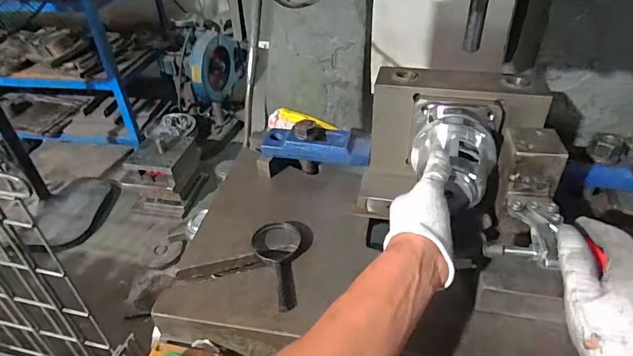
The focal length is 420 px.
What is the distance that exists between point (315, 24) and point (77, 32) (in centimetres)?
160.2

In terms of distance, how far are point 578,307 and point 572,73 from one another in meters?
0.41

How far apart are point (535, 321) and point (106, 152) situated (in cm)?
199.3

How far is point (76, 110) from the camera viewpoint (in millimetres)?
1905

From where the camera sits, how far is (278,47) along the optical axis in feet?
2.15

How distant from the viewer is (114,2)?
171.5 centimetres

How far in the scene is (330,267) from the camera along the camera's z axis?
0.51 m

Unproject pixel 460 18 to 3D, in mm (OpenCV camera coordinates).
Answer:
(595, -660, 1737)

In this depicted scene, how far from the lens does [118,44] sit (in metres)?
1.82

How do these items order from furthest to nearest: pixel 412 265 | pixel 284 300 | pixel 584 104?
pixel 584 104
pixel 284 300
pixel 412 265

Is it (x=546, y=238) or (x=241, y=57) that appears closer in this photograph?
(x=546, y=238)

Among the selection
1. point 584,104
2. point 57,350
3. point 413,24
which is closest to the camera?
point 584,104

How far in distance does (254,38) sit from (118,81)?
1198 mm

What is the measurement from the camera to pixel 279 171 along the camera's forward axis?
2.126 feet

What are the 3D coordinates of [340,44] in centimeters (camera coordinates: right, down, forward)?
(3.7, -20.3, 63.8)

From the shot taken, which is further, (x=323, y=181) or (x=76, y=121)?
(x=76, y=121)

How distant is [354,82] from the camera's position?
0.67 m

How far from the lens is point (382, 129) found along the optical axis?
541 millimetres

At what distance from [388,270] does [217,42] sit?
1577 mm

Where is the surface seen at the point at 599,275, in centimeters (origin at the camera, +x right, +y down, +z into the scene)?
(22.1, 7.6, 32.9)

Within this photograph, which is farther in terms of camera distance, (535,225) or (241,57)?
(241,57)

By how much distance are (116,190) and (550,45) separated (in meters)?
1.61

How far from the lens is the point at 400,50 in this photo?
186.4 cm
